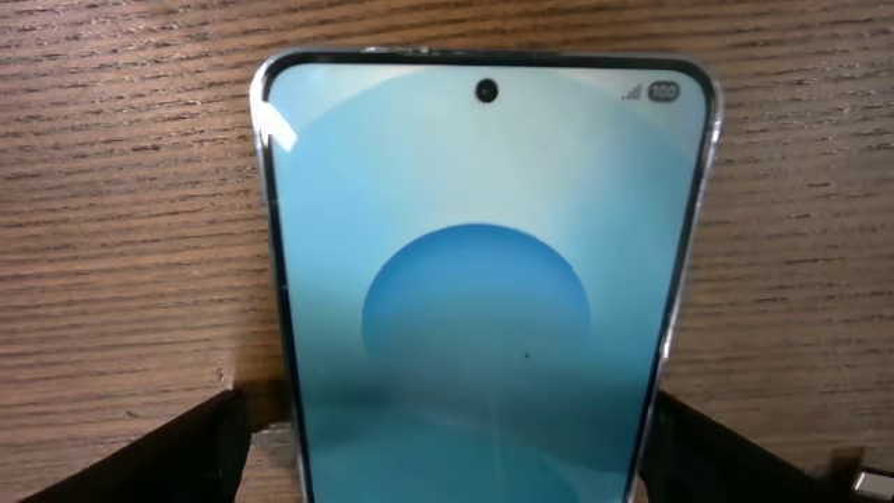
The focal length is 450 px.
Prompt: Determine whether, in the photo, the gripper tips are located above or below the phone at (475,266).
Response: Below.

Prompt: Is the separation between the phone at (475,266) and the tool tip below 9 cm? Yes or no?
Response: Yes.

